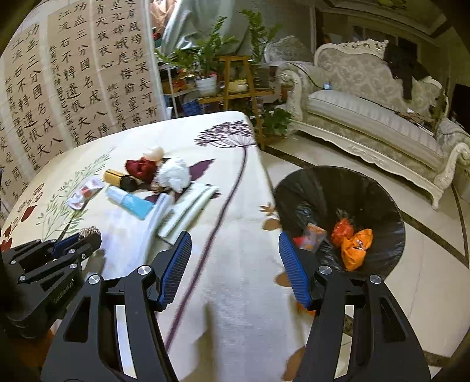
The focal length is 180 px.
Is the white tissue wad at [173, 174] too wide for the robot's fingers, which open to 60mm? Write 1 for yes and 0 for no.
0
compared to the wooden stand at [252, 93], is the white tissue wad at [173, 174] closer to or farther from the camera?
closer
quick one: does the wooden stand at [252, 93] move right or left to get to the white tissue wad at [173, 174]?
left
